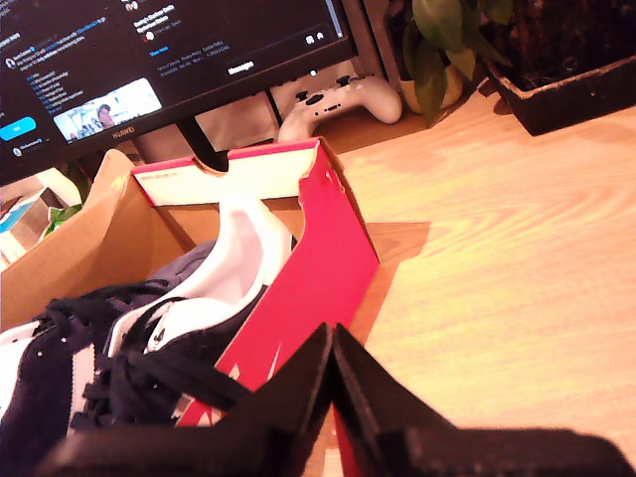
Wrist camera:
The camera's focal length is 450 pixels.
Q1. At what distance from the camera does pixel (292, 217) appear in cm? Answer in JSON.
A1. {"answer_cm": 34.2}

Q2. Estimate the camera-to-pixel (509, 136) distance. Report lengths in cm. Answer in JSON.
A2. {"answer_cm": 41.5}

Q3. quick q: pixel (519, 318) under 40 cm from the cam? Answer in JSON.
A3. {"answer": true}

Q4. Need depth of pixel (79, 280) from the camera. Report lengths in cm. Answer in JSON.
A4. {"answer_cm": 36.3}

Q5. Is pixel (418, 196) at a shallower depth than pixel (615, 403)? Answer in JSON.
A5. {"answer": false}

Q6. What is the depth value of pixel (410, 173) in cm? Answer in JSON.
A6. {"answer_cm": 43.3}

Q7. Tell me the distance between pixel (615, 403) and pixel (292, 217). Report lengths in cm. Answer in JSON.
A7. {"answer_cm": 22.7}

